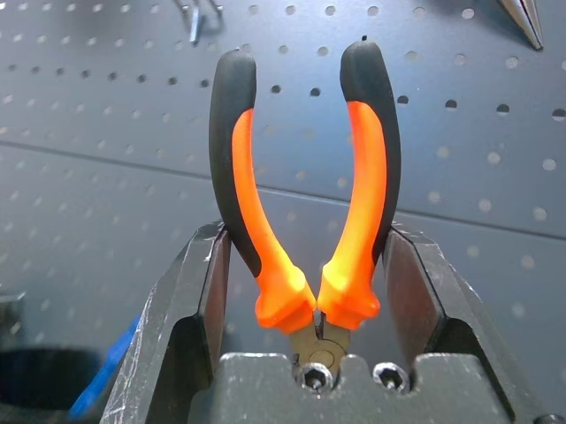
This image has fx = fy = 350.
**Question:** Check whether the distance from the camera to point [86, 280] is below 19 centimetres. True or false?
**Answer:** False

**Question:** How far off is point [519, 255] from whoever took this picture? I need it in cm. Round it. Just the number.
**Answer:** 17

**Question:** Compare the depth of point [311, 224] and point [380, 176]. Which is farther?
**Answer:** point [311, 224]

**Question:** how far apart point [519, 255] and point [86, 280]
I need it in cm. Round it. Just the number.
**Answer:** 27

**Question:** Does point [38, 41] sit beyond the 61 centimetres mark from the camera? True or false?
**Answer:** False

